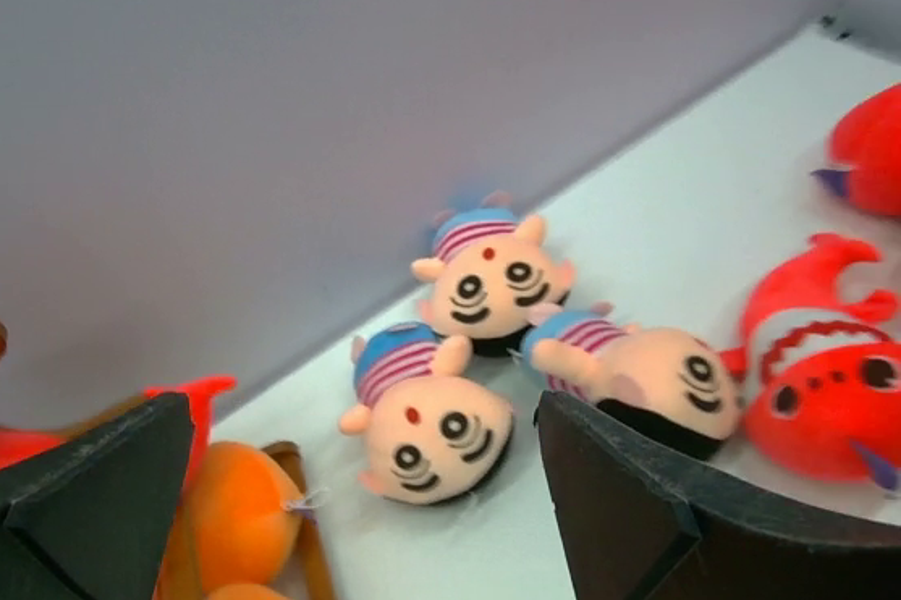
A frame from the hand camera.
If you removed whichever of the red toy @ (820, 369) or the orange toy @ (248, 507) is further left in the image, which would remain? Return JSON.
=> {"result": "the red toy"}
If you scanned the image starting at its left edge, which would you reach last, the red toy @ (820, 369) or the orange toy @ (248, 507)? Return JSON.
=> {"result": "the red toy"}
